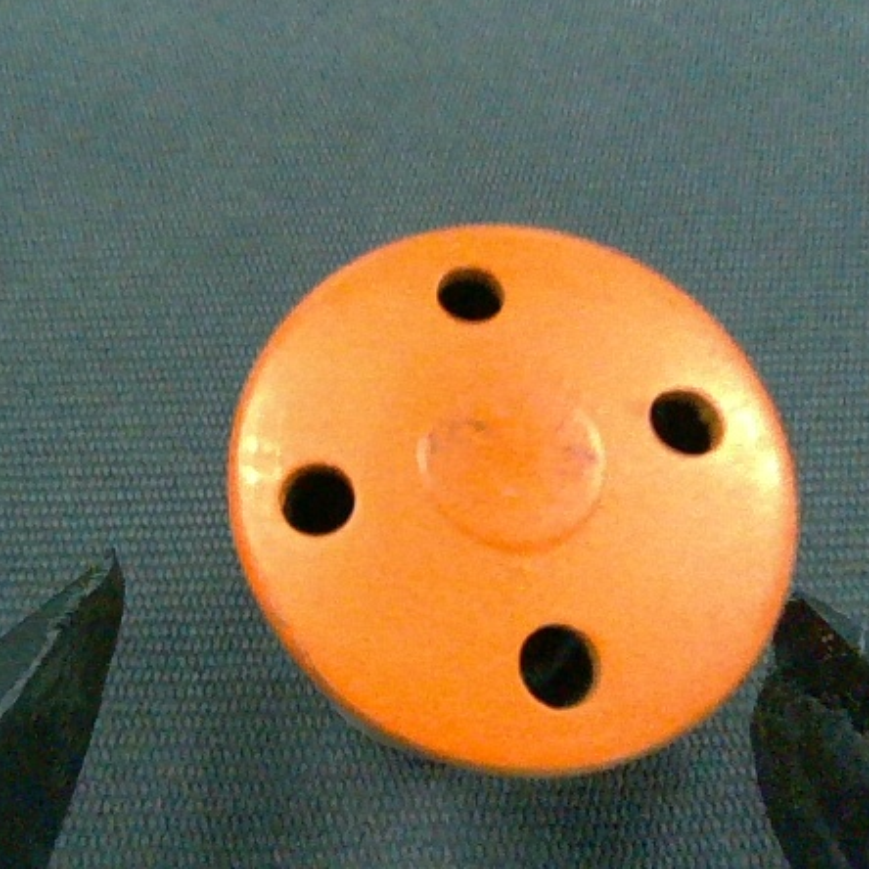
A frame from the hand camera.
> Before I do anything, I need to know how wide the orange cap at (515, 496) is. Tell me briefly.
Something like 5.4cm.
